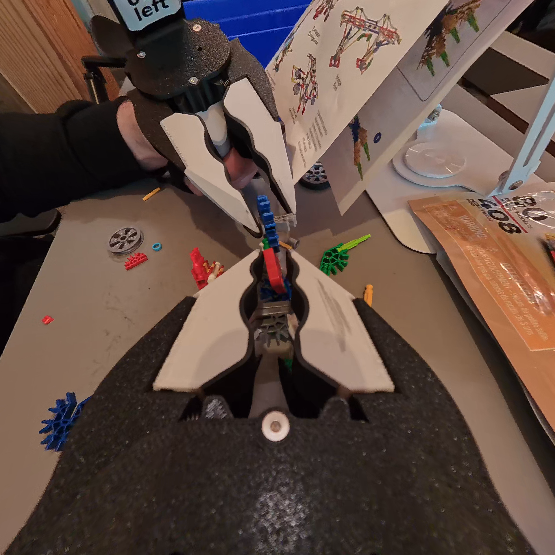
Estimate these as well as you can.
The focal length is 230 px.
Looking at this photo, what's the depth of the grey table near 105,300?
Estimated at 22.4 centimetres.
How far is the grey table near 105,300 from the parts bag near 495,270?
33.5 centimetres
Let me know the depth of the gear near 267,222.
Estimated at 14.1 centimetres.
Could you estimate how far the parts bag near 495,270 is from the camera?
Roughly 17.7 centimetres from the viewpoint.
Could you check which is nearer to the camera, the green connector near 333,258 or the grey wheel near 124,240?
The green connector sits closer.
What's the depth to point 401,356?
Point 401,356 sits about 7.2 centimetres away.
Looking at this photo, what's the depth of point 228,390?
Roughly 6.8 centimetres from the viewpoint.
